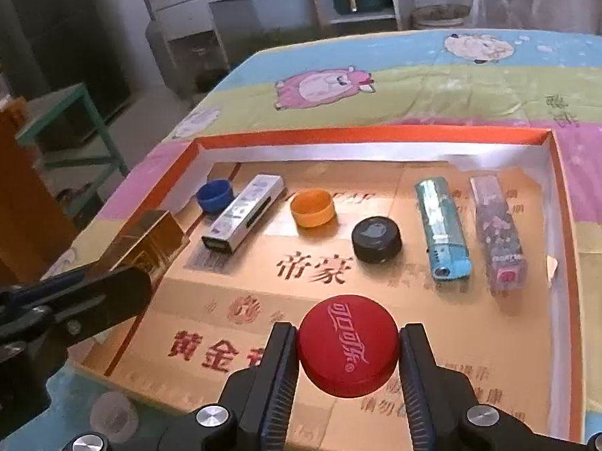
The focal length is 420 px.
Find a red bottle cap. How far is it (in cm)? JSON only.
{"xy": [348, 354], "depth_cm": 11.3}
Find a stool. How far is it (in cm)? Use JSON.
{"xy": [55, 102], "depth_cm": 123.3}
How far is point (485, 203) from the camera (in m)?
0.244
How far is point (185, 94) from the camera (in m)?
2.112
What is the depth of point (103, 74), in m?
2.310
